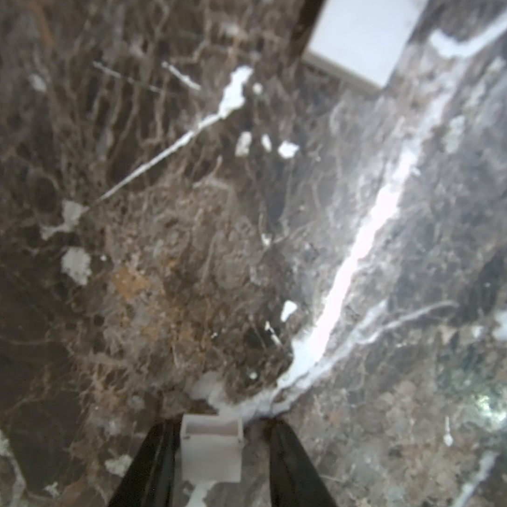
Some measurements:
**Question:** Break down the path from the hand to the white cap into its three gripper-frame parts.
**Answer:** left 2 mm, down 3 mm and back 0 mm

